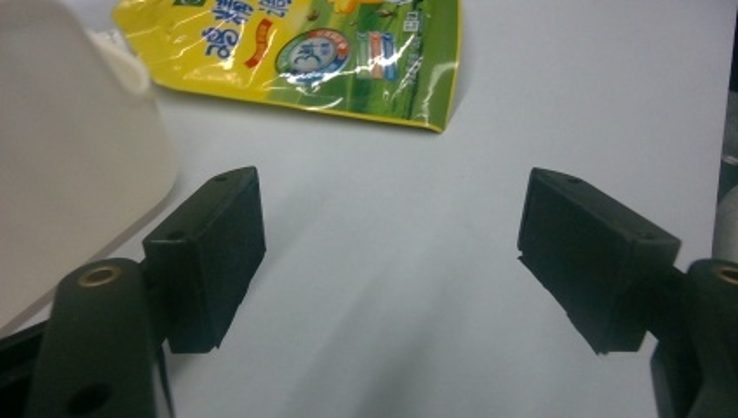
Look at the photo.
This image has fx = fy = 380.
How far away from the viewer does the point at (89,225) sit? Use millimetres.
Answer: 130 mm
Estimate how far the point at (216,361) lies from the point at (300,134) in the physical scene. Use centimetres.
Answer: 11.1 cm
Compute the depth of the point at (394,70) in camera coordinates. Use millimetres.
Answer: 197 mm
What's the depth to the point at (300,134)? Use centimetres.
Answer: 19.1 cm
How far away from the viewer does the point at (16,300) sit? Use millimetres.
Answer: 120 mm
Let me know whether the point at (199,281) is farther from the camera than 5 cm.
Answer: yep
